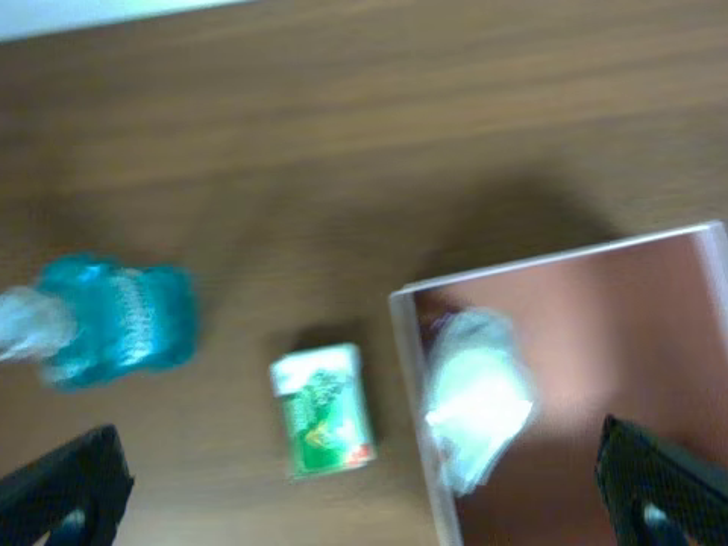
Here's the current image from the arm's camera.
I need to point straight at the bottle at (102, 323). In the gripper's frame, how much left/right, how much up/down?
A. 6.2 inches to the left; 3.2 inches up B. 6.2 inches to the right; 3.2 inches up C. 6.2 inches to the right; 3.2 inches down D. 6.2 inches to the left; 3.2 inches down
D
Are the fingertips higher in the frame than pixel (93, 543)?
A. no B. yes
B
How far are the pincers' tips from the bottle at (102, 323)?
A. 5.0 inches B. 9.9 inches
B
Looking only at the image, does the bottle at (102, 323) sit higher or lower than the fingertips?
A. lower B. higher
B
